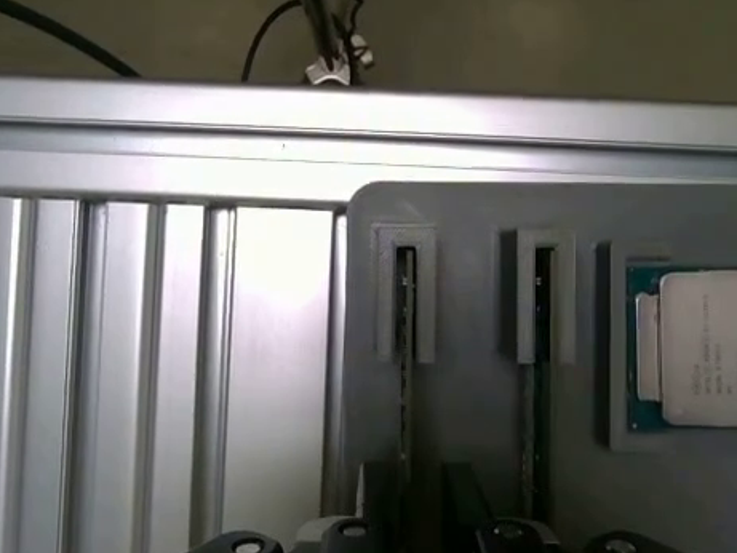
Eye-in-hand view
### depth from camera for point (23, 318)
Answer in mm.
193 millimetres

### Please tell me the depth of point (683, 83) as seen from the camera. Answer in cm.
104.3 centimetres

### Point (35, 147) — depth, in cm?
19.5 centimetres

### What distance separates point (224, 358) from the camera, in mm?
195 millimetres

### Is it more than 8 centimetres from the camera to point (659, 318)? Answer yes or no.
yes

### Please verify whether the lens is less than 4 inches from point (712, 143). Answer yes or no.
no

